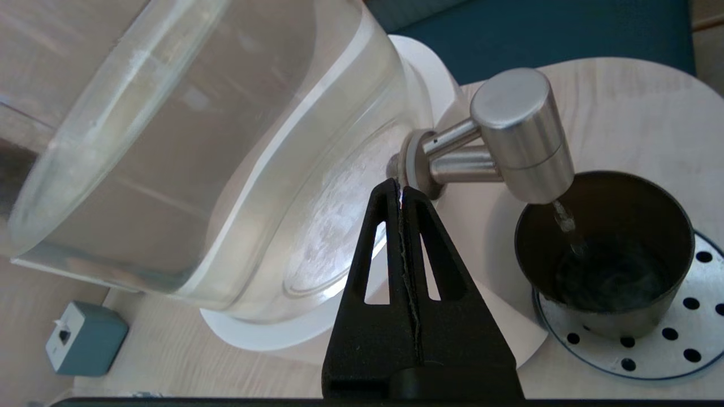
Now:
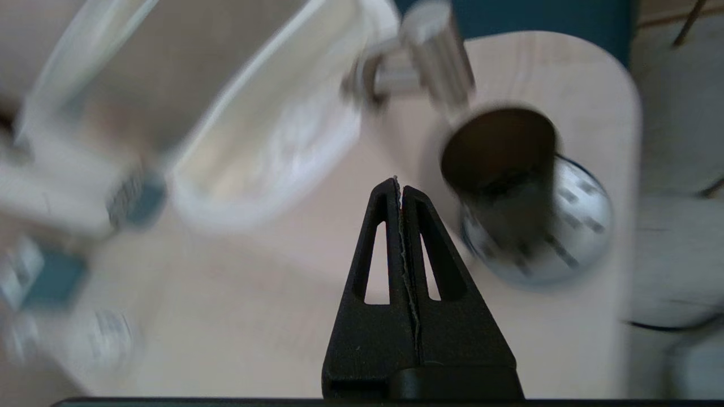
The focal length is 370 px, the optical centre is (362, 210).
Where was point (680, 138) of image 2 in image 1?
out of view
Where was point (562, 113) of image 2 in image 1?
[646, 153]
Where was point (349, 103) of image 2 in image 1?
hidden
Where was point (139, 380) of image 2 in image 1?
out of view
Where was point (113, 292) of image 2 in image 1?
[150, 351]
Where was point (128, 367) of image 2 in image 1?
out of view
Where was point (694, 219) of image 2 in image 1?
out of view
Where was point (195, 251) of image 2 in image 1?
hidden
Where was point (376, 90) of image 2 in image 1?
[435, 175]
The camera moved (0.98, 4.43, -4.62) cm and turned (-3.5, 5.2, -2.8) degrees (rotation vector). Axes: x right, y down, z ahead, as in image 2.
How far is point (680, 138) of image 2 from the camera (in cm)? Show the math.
Same point in image 1: out of view, so can't triangulate
Depth ≈ 96.8 cm
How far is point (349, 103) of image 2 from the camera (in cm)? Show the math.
Same point in image 1: hidden, so can't triangulate
Depth ≈ 21.1 cm
